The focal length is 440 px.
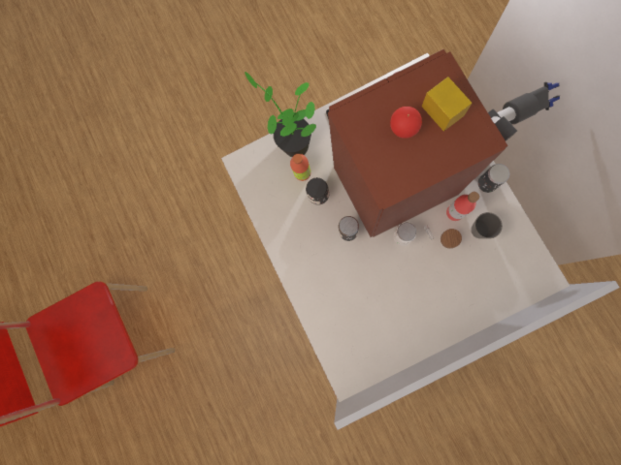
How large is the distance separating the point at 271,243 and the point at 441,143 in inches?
27.66

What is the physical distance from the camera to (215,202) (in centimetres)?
253.3

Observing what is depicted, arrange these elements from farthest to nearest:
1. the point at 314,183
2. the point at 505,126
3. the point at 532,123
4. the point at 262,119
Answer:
1. the point at 262,119
2. the point at 532,123
3. the point at 314,183
4. the point at 505,126

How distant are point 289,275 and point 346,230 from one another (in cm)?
27.0

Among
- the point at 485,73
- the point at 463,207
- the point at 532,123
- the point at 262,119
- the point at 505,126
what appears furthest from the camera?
the point at 262,119

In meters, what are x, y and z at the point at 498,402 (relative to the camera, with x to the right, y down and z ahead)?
(0.955, 0.866, 2.241)

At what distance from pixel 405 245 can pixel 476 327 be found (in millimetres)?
352

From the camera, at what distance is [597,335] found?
7.382 feet

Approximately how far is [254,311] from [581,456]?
5.877 feet

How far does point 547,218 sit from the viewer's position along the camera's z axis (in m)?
2.008

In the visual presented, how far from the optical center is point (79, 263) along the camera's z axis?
2.546 m

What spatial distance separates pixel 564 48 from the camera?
4.621 feet

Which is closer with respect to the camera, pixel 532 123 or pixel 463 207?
pixel 463 207

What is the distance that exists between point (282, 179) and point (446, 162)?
2.185 feet

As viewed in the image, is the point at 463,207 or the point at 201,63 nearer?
the point at 463,207

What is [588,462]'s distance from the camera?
2.164 meters

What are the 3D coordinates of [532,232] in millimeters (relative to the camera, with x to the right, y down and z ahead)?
(739, -2, 1468)

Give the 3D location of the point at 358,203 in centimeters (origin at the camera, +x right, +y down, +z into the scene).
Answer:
(15.1, -9.0, 138.2)

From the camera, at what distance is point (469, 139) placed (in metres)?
1.062

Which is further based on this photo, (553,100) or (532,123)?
(532,123)

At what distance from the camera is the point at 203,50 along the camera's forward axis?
2.691 m

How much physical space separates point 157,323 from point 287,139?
4.908 feet

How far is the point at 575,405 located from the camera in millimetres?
2208
